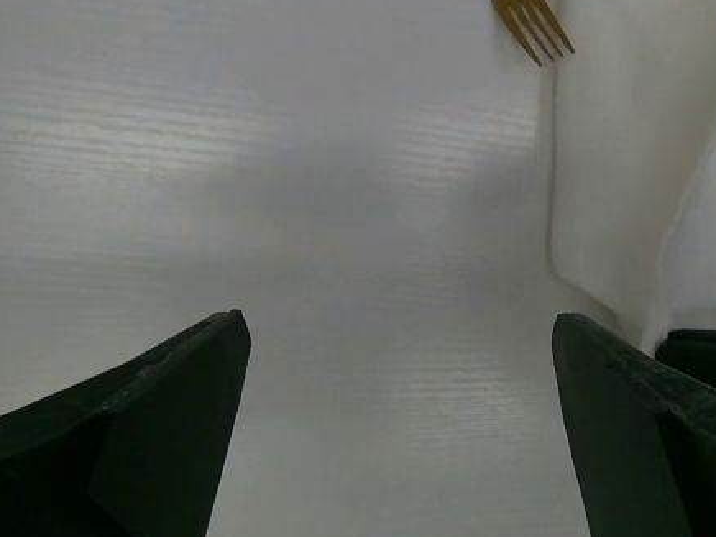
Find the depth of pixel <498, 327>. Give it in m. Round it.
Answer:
approximately 0.31 m
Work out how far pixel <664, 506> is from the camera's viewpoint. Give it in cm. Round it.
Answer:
approximately 8 cm
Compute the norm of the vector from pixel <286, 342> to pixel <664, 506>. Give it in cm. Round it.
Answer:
approximately 23 cm
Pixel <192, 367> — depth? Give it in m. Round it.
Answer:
approximately 0.12 m
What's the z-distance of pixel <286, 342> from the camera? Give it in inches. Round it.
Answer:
approximately 12 in
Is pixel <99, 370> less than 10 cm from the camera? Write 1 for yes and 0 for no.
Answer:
0
